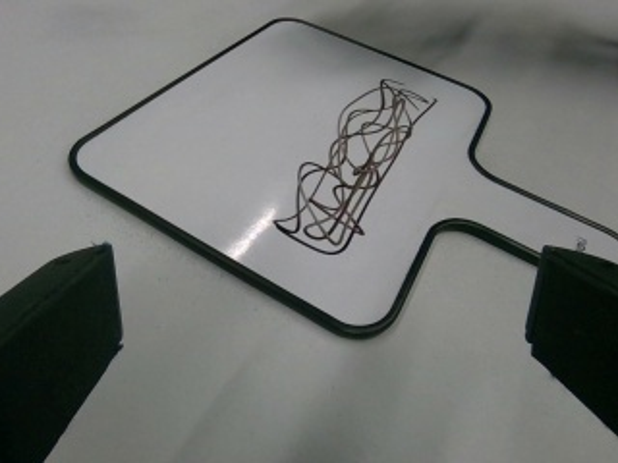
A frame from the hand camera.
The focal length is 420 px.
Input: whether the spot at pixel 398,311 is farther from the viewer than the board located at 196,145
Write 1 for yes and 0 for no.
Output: 0
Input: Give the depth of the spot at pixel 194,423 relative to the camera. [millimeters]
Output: About 128 mm.
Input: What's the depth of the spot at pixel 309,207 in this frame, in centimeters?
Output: About 18.9 cm.
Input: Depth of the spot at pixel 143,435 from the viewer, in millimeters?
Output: About 123 mm.
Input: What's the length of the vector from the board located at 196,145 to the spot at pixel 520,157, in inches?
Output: About 7.1 in.
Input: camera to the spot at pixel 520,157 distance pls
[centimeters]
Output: About 24.4 cm.
